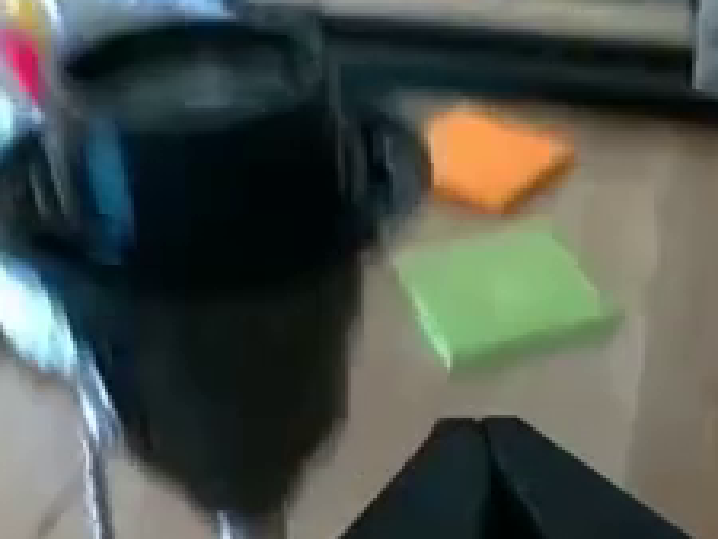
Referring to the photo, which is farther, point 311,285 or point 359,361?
point 359,361

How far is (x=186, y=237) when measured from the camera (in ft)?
0.35

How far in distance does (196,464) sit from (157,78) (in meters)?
0.05

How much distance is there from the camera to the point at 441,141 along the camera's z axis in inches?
21.46

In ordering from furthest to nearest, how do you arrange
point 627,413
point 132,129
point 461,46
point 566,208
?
point 461,46 > point 566,208 > point 627,413 > point 132,129

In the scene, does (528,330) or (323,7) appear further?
(323,7)

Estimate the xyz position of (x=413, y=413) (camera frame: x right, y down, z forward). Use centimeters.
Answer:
(2.0, 5.3, 38.5)

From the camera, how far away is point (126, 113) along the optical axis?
0.338ft

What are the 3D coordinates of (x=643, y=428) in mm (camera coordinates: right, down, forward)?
(104, 58, 374)

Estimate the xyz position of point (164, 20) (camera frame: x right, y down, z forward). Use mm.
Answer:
(-22, -29, 120)

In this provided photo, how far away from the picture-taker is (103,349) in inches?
4.56

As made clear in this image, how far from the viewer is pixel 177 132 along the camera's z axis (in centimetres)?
10.1

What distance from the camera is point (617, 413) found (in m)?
0.38

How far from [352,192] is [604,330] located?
325mm

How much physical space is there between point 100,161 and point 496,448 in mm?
48

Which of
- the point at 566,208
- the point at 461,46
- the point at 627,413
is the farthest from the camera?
the point at 461,46

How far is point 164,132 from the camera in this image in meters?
0.10

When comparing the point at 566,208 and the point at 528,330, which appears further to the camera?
the point at 566,208

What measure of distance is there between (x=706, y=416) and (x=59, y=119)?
32.1 cm

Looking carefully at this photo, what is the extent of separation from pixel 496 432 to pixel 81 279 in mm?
46

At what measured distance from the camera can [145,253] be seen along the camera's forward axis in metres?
0.11

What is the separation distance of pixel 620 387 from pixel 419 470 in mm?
318

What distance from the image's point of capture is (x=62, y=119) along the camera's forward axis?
10.6 cm
